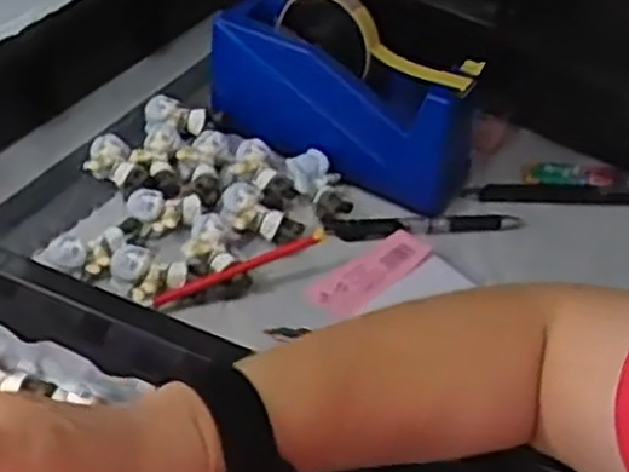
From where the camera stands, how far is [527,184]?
0.625 metres

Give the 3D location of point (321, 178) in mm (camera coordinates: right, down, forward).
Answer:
(5, -40, 613)

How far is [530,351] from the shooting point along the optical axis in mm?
381

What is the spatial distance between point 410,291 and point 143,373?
18.4 cm

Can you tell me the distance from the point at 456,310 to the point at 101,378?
0.202 m

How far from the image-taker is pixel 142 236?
59.3 cm

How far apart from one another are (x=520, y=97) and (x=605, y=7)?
96 millimetres

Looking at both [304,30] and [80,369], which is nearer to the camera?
[80,369]

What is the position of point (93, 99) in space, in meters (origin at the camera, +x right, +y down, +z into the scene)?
(-0.174, -0.108, 0.697)

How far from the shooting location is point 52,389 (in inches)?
18.49

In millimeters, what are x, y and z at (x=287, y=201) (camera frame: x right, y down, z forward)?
(-19, -24, 611)

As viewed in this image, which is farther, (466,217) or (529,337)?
(466,217)

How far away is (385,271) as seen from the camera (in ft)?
1.874

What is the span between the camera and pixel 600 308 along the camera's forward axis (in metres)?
0.393

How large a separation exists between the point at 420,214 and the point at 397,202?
0.060ft

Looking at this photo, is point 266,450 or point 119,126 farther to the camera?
point 119,126

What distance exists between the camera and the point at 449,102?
557 mm

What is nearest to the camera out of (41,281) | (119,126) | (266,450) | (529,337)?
(266,450)

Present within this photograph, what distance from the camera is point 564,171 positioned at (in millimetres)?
626

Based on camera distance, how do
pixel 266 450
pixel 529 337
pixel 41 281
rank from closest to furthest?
pixel 266 450 < pixel 529 337 < pixel 41 281

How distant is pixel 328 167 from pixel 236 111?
0.085m

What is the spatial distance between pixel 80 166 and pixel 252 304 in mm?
174

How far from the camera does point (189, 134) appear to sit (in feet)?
2.144
